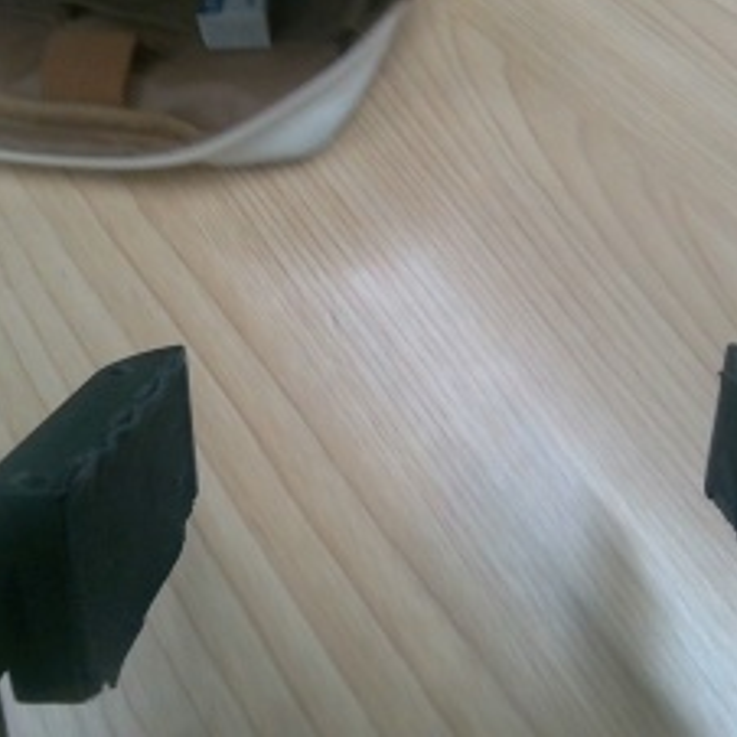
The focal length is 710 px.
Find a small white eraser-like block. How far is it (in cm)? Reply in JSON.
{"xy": [236, 4], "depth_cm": 18.3}
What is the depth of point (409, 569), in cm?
13.6
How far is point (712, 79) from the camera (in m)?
0.184
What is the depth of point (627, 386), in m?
0.149
